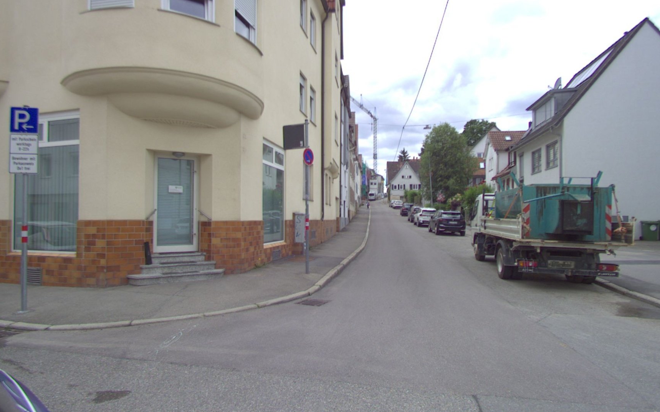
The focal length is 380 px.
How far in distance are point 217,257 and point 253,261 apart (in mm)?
1238

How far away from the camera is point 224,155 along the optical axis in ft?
28.5

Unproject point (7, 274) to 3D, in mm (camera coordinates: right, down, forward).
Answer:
(-6895, 1426, 8175)

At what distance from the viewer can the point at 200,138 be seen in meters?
8.44

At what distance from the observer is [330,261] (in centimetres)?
1167

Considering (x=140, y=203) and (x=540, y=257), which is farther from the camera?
(x=540, y=257)

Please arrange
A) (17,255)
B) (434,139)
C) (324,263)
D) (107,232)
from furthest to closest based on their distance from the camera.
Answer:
1. (434,139)
2. (324,263)
3. (17,255)
4. (107,232)

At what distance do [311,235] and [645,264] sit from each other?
10659 mm

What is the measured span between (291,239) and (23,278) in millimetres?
6962

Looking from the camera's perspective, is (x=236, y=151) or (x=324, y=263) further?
(x=324, y=263)

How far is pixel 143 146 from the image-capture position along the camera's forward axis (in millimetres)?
7888

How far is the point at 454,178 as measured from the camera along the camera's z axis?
4583 cm

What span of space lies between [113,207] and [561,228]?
29.1 feet

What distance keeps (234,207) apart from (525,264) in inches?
250

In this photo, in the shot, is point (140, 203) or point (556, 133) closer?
point (140, 203)

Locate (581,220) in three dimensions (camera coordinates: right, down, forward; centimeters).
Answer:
(488, 27, 743)

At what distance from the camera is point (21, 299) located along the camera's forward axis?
6.83 m

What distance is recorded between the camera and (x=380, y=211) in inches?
2612

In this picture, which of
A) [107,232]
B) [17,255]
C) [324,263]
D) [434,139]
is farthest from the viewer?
[434,139]

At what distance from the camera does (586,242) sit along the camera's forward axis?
7513 millimetres

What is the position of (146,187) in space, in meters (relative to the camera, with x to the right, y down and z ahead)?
(-3.82, -0.37, 7.98)

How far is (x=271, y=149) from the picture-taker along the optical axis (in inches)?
440

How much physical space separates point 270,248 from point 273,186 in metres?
2.29
